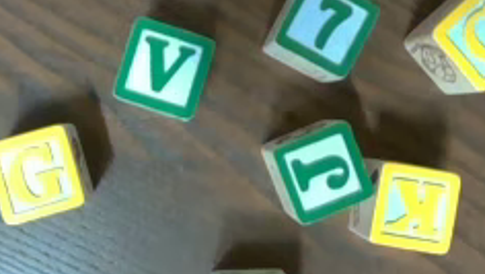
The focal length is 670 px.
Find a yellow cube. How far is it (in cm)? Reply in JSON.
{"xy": [33, 159], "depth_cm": 23.9}
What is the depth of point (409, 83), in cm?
27.3
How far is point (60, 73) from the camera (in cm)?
26.8
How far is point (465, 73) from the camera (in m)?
0.24
